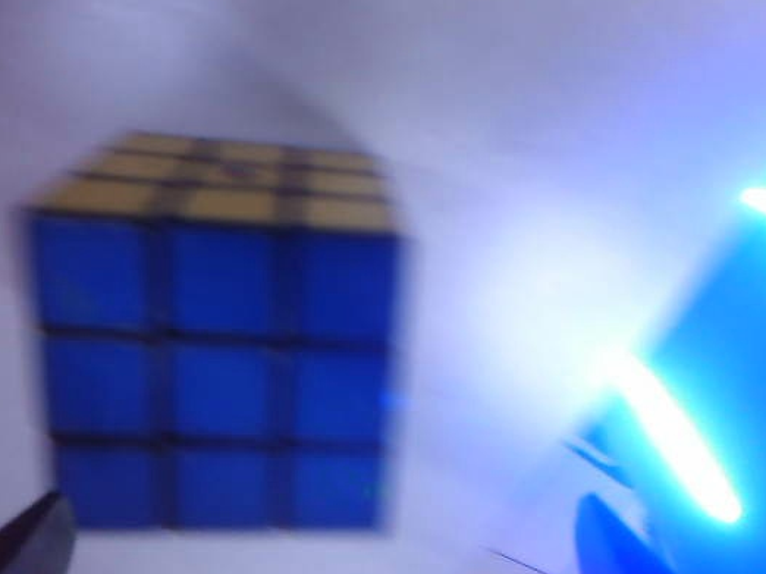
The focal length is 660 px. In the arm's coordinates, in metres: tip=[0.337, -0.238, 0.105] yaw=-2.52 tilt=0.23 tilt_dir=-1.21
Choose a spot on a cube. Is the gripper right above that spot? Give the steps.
Cube: pixel (214, 278)
Where the gripper would land: (324, 426)
Error right in the picture ≈ -0.017 m
Error up in the picture ≈ 0.028 m
Picture right, in the arm's axes = (cos(yaw), sin(yaw)) = (cos(-2.52), sin(-2.52)) = (-0.813, -0.582)
Picture up, in the arm's axes = (-sin(yaw), cos(yaw)) = (0.582, -0.813)
Move = error right · picture right + error up · picture up = -0.017 · (-0.813, -0.582) + 0.028 · (0.582, -0.813) = (0.030, -0.013) m
Target = tip + move = (0.337, -0.238) + (0.030, -0.013) = (0.367, -0.251) m
Length of the move = √(0.030² + (-0.013)²) = 0.033 m
Lined up (within 0.02 m)? 0.033 ≥ 0.02, so no
